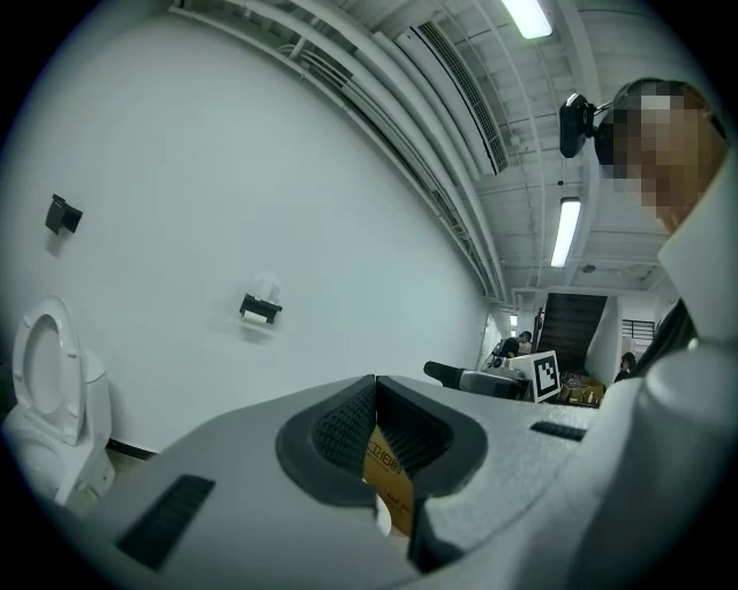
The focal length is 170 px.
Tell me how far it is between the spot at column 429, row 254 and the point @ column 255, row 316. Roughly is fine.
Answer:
5 feet
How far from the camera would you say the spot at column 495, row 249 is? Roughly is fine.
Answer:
6 feet
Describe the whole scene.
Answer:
A fisheye view looks past a grey gripper with black jaws into a white-walled room with exposed pipes and bright ceiling lights. A white toilet with its seat raised stands on the left, and two black holders are mounted on the wall. On the right is someone wearing a head-mounted device, with other people and a dark staircase further back.
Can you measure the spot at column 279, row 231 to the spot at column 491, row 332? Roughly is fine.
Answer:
18 feet
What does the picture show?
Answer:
A gripper's wide-angle view of a white indoor space with a toilet, wall-mounted holders and people in the room.
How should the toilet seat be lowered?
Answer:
Hold its edge and lower it gently.
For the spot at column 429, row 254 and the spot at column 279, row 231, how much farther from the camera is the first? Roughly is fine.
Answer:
3 feet
